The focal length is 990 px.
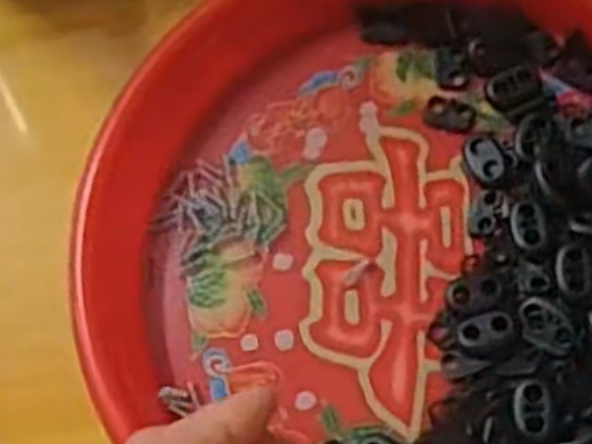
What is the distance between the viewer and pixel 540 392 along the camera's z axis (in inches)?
12.26

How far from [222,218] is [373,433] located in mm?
94

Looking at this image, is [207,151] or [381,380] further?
[207,151]

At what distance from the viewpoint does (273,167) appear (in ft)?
1.205

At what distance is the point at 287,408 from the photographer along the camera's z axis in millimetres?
336

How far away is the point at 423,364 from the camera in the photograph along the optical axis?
0.338m

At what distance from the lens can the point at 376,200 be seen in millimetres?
360

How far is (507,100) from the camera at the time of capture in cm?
36.2

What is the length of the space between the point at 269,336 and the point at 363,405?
4.1cm

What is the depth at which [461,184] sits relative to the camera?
0.357m

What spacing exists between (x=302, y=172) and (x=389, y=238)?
0.041 m

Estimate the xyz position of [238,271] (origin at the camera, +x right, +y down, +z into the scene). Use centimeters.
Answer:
(-2.0, 1.8, 35.4)

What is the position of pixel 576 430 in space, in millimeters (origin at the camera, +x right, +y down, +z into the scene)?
(92, 68, 312)

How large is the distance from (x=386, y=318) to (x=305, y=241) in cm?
4.0

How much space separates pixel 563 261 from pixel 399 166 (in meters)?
0.070

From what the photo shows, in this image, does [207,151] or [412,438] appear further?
[207,151]

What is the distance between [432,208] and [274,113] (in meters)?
0.070

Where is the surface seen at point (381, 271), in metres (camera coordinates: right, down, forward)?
(0.031, 0.018, 0.350)

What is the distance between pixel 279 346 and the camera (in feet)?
1.130

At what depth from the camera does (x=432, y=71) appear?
1.226ft
